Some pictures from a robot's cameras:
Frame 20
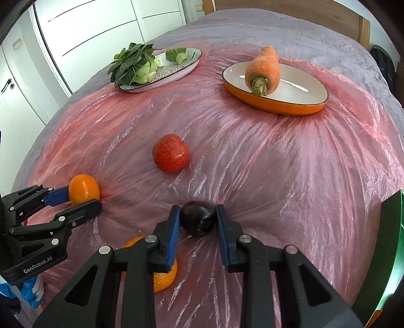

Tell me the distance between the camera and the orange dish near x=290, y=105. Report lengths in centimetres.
The distance between the camera and the orange dish near x=290, y=105 comes out to 14.3 cm.

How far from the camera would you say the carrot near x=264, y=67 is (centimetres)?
The distance between the camera and the carrot near x=264, y=67 comes out to 15.3 cm.

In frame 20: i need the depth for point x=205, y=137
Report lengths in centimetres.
In camera coordinates, point x=205, y=137 has a depth of 15.4 cm.

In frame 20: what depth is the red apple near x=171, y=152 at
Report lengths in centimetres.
The red apple near x=171, y=152 has a depth from the camera of 12.8 cm.

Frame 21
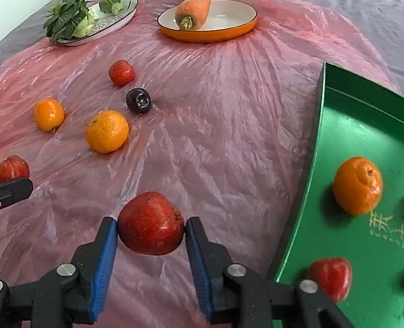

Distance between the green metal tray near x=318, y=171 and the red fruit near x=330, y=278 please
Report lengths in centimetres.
The Euclidean distance from the green metal tray near x=318, y=171 to the red fruit near x=330, y=278 measures 9.9 cm.

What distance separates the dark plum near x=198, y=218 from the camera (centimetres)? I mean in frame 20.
The distance between the lens and the dark plum near x=198, y=218 is 10.3 cm.

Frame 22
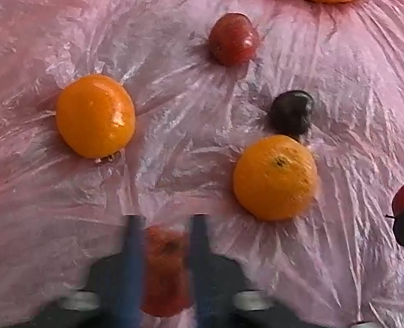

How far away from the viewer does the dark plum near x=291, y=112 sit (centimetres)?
From the lens, the dark plum near x=291, y=112 is about 22.3 cm away.

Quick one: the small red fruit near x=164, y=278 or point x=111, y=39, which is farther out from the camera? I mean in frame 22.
As for point x=111, y=39 and the small red fruit near x=164, y=278, the farther away is point x=111, y=39.

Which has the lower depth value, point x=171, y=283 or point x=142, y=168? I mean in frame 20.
Of point x=142, y=168 and point x=171, y=283, the one nearer the lens is point x=171, y=283.

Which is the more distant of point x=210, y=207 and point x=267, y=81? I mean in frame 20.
Between point x=210, y=207 and point x=267, y=81, the object deeper in the scene is point x=267, y=81.

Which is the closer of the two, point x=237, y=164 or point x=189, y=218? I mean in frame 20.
Of point x=237, y=164 and point x=189, y=218, the one in front from the camera's view is point x=189, y=218.

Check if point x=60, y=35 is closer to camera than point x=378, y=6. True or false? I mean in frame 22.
true

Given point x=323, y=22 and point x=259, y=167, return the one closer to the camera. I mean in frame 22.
From the camera's viewpoint, the closer of point x=323, y=22 and point x=259, y=167 is point x=259, y=167.

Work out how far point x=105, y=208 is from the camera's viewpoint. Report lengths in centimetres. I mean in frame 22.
The picture puts point x=105, y=208 at a depth of 17.3 cm.

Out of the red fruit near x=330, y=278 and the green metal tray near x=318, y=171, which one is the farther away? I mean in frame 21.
Between the green metal tray near x=318, y=171 and the red fruit near x=330, y=278, the one that lies farther from the camera is the green metal tray.

